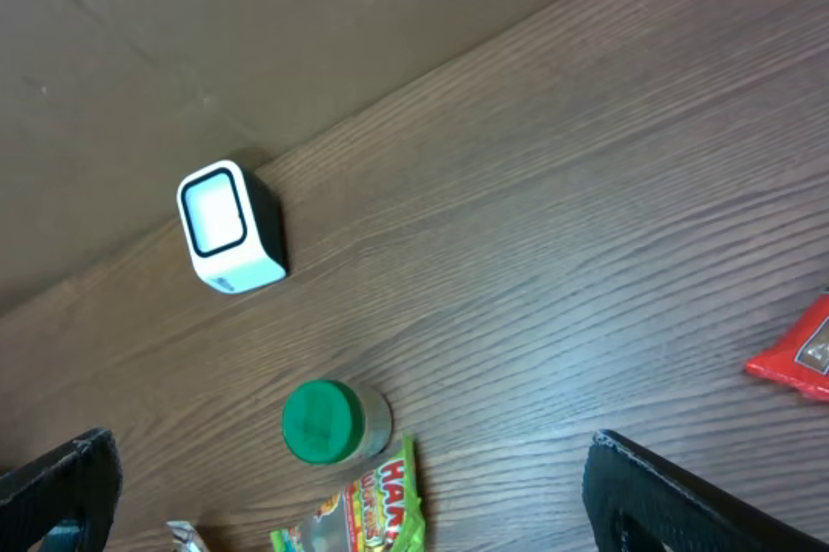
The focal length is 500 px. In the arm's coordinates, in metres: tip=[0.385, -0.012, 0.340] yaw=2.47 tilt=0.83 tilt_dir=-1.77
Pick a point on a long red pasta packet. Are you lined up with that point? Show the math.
Long red pasta packet: pixel (802, 362)
Where the gripper would land if lowered straight down: (546, 431)
Gap right in the picture ≈ 0.158 m
Gap up in the picture ≈ 0.042 m
Picture right, in the arm's axes = (cos(yaw), sin(yaw)) = (cos(2.47), sin(2.47)) = (-0.783, 0.622)
Picture up, in the arm's axes = (-sin(yaw), cos(yaw)) = (-0.622, -0.783)
Move = gap right × picture right + gap up × picture up = 0.158 × (-0.783, 0.622) + 0.042 × (-0.622, -0.783) = (-0.150, 0.065) m
Target = tip + move = (0.385, -0.012) + (-0.150, 0.065) = (0.235, 0.053) m
Length of the move = √((-0.150)² + 0.065²) = 0.163 m
Lined up (within 0.02 m)? 0.163 ≥ 0.02, so no
